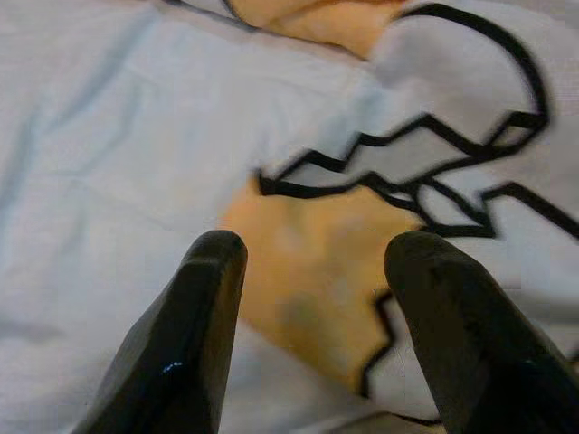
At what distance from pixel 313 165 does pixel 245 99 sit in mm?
90

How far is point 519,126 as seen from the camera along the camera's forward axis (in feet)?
0.49

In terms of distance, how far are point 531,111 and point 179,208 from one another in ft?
0.53

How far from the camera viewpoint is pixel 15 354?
162 millimetres

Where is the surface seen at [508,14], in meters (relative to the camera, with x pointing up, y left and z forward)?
(0.083, -0.092, 0.153)

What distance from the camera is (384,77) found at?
17.6cm

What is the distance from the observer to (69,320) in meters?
0.17

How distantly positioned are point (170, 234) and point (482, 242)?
139mm

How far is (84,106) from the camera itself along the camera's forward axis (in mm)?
244

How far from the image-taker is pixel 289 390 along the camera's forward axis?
0.16 m

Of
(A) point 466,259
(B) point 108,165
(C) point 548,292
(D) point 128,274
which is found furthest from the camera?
(B) point 108,165

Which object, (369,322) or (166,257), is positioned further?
(166,257)

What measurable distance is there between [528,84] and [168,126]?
186 millimetres

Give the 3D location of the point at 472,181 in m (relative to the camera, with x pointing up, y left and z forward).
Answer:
(0.014, -0.076, 0.152)

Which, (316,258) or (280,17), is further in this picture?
(280,17)

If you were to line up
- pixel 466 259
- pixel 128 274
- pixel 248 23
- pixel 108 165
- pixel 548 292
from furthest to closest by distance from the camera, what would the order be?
1. pixel 248 23
2. pixel 108 165
3. pixel 128 274
4. pixel 548 292
5. pixel 466 259

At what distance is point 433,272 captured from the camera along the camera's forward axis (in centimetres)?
7.8

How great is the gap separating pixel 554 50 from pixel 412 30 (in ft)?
0.19

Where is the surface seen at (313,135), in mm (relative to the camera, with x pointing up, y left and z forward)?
(37, -12, 172)

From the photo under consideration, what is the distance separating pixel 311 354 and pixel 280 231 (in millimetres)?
50

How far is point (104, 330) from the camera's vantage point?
16.5cm

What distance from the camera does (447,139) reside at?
162mm

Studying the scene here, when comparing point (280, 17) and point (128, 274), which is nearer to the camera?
point (128, 274)
